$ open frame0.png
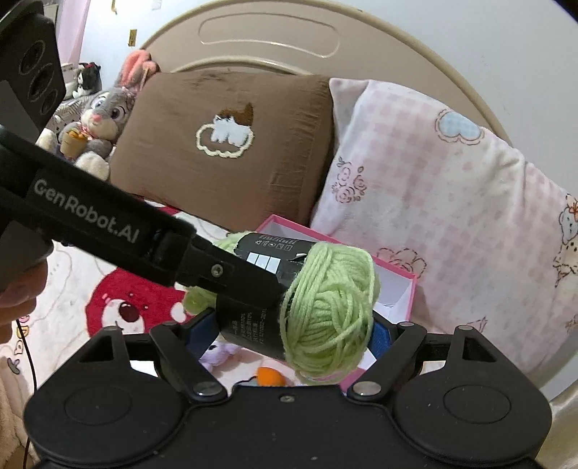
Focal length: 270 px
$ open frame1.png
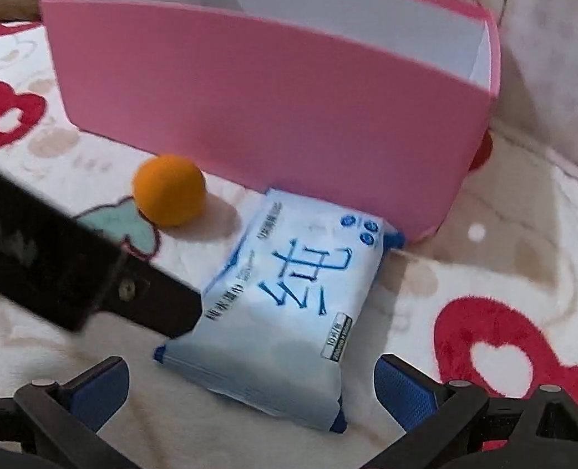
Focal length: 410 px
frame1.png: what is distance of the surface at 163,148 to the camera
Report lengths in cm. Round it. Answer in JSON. {"result_cm": 26}
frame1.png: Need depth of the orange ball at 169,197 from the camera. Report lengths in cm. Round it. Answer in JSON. {"result_cm": 21}
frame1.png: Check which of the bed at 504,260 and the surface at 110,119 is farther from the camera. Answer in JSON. {"result": "surface at 110,119"}
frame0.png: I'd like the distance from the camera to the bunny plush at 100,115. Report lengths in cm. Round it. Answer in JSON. {"result_cm": 58}
